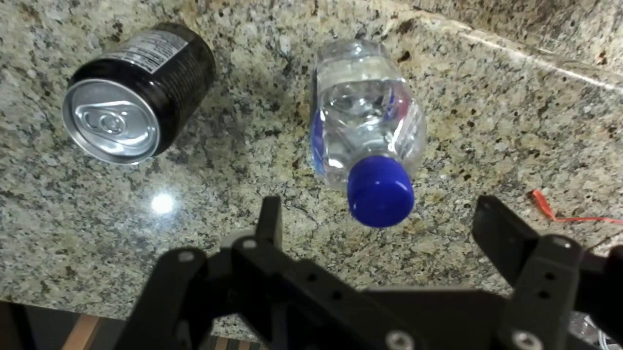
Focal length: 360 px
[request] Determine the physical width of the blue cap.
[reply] 2.9 cm
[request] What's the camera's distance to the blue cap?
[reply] 15.7 cm
